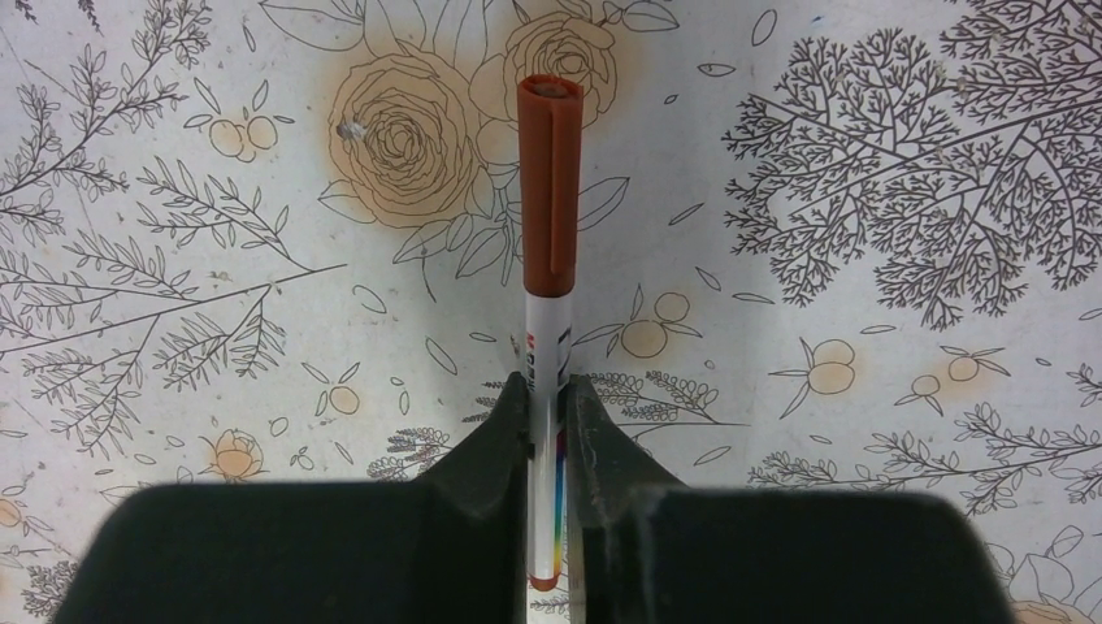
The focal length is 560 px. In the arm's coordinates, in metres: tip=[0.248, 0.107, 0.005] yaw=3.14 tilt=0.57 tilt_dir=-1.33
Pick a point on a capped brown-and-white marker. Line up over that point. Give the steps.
Capped brown-and-white marker: at (549, 195)
Spot straight below the gripper: (555, 381)
Gap right in the picture ~ 0.005 m
Gap up in the picture ~ 0.053 m
Picture right, in the arm's axes = (cos(yaw), sin(yaw)) = (cos(3.14), sin(3.14)) = (-1.000, 0.002)
Picture up, in the arm's axes = (-sin(yaw), cos(yaw)) = (-0.002, -1.000)
Move = gap right * picture right + gap up * picture up = 0.005 * (-1.000, 0.002) + 0.053 * (-0.002, -1.000) = (-0.005, -0.053) m
Goal = tip + move = (0.248, 0.107) + (-0.005, -0.053) = (0.243, 0.054) m
Distance to move = sqrt((-0.005)**2 + (-0.053)**2) = 0.053 m
Lined up before the move (within 0.02 m)? 0.053 >= 0.02, so no
